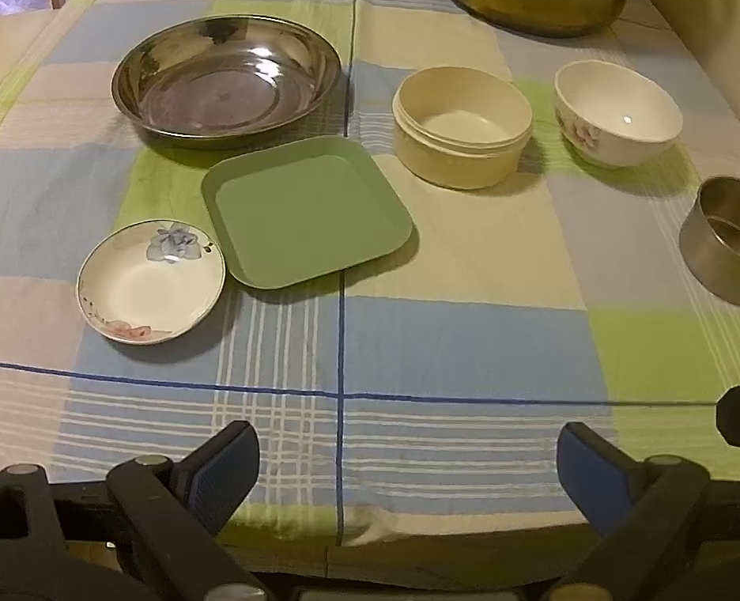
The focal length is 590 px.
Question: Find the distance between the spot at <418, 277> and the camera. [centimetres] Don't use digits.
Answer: Forty-two centimetres.

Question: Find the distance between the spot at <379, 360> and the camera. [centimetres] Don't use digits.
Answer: Thirty-eight centimetres.

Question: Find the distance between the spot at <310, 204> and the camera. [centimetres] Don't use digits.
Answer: Forty-five centimetres.

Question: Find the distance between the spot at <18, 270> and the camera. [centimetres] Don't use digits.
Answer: Thirty-nine centimetres.

